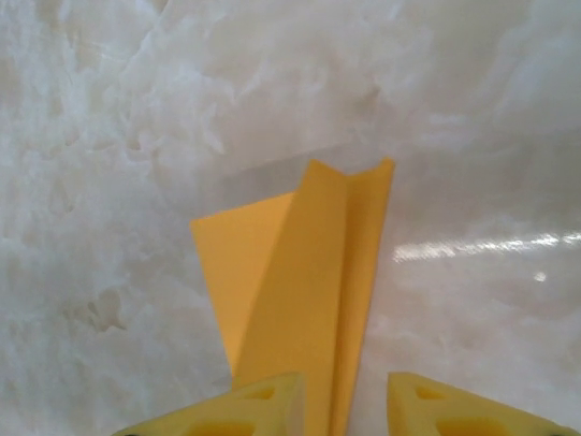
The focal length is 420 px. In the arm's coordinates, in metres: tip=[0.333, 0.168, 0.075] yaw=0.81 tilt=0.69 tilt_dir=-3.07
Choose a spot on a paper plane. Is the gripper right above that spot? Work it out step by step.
Paper plane: at (311, 281)
Where the gripper would land: (445, 329)
Gap right in the image ≈ -0.053 m
Gap up in the image ≈ 0.015 m
Image right, in the arm's axes = (cos(yaw), sin(yaw)) = (cos(0.81), sin(0.81)) = (0.689, 0.724)
Image up, in the arm's axes = (-sin(yaw), cos(yaw)) = (-0.724, 0.689)
Move = gap right × image right + gap up × image up = -0.053 × (0.689, 0.724) + 0.015 × (-0.724, 0.689) = (-0.047, -0.028) m
Target = tip + move = (0.333, 0.168) + (-0.047, -0.028) = (0.286, 0.140) m
Length of the move = √((-0.047)² + (-0.028)²) = 0.055 m
Lined up (within 0.02 m)? 0.055 ≥ 0.02, so no
